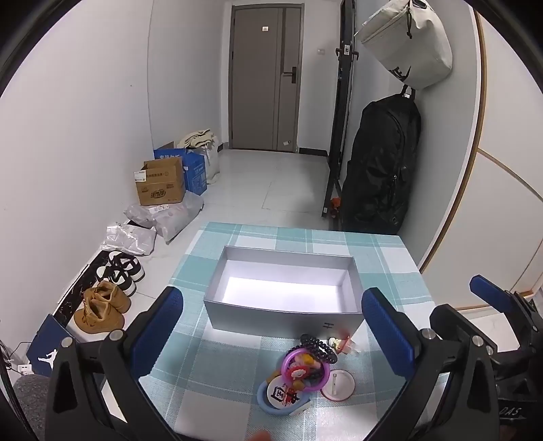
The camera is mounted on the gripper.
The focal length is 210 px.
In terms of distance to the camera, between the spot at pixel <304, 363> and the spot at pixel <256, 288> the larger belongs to the spot at pixel <256, 288>.
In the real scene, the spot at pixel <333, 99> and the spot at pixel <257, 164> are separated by forty-seven inches, point to point.
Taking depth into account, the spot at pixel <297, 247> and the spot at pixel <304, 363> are nine inches apart.
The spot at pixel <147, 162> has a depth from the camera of forty-two inches.
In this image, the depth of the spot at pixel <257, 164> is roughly eighty inches.
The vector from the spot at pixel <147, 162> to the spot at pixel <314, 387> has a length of fifty-two inches.
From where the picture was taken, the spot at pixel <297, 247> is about fifteen inches away.
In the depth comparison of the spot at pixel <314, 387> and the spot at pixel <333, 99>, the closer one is the spot at pixel <314, 387>.
